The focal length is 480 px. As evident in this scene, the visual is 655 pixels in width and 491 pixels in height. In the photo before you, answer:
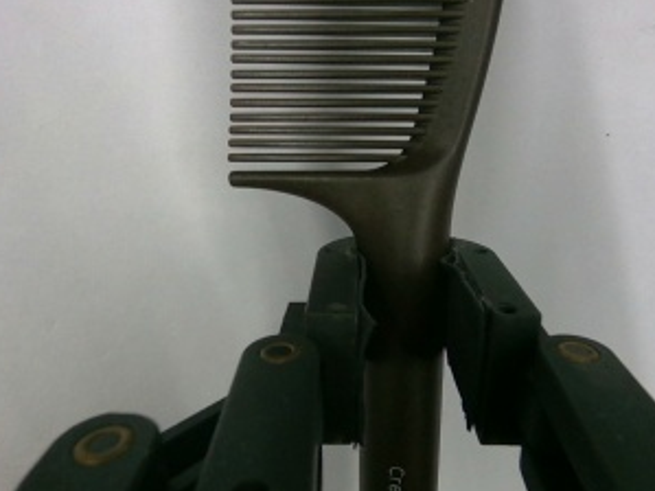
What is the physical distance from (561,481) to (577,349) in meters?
0.02

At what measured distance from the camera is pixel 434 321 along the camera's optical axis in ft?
0.28

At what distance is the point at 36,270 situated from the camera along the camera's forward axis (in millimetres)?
131

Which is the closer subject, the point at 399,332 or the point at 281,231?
the point at 399,332

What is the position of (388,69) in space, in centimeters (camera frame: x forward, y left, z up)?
(7.7, -1.0, 2.9)

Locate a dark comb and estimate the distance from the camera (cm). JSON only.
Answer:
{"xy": [382, 86], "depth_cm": 7.7}

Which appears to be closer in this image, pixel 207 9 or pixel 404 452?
pixel 404 452

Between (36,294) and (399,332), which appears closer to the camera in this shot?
(399,332)

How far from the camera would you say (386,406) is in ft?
0.29

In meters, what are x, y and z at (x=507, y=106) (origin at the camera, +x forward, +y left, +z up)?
(0.133, -0.052, 0.040)

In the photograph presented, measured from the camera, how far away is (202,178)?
0.428 ft

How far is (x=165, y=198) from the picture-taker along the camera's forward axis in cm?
13.1

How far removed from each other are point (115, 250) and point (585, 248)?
5.41 inches

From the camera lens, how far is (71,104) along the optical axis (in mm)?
126

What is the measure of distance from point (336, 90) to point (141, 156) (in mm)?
71

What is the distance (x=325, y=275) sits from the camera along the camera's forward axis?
0.08 m

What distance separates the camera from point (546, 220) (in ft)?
0.46

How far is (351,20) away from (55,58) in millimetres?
87
